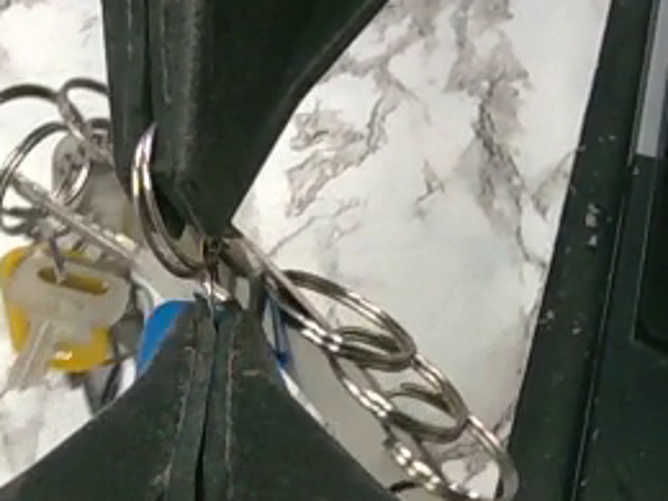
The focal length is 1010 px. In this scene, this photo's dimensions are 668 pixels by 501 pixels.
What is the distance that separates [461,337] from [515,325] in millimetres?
24

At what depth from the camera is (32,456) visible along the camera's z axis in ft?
1.209

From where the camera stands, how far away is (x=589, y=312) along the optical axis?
437 millimetres

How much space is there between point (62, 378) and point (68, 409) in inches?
0.53

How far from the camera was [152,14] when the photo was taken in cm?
13.0

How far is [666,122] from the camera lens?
1.653 ft

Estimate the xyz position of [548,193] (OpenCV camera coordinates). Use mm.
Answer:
(99, -27, 474)

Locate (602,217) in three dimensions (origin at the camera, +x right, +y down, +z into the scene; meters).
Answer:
(0.122, -0.016, 0.471)

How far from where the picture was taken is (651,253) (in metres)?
0.450

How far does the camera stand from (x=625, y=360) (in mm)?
421

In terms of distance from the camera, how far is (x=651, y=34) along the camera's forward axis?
553mm

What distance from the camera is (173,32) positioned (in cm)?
12.9

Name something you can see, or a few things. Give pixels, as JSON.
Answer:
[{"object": "keyring", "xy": [155, 227]}, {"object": "blue cap", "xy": [158, 332]}, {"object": "yellow-capped key", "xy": [57, 309]}]

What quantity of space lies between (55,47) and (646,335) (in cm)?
31.5
